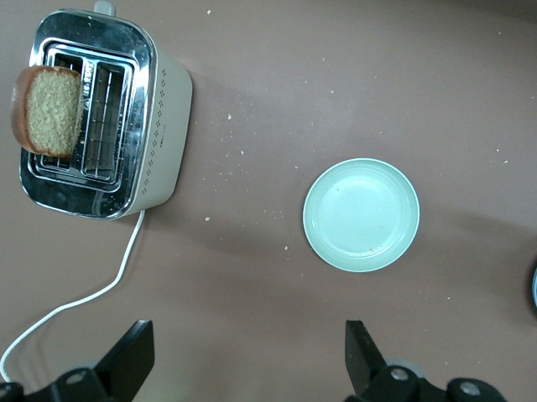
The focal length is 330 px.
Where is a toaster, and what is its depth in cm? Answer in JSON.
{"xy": [120, 172], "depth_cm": 40.2}
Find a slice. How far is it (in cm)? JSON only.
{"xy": [45, 100], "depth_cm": 36.6}
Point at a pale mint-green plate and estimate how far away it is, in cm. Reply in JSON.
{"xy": [361, 217], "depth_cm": 57.1}
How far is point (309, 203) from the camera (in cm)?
56.2
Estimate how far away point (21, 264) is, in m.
0.612
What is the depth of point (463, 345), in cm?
59.9
